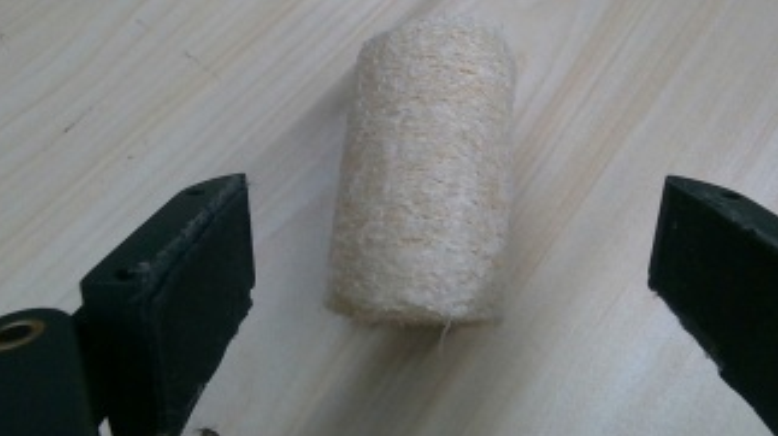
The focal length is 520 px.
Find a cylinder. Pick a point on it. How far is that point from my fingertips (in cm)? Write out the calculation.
Where the fingertips would meet: pixel (451, 206), depth ≈ 11.4 cm
Cylinder: pixel (422, 172), depth ≈ 12.7 cm
Forward = object depth − fingertip depth = 12.7 − 11.4 = 1.3 cm
Right of the fingertips ≈ -0.6 cm
Down from the fingertips ≈ -0.7 cm
Straight-line distance = √(forward² + right² + down²) = √(1.3² + (-0.6)² + (-0.7)²) = 1.6 cm
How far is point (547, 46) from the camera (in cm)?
19.8
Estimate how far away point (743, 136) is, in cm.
18.4
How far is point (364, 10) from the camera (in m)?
0.20
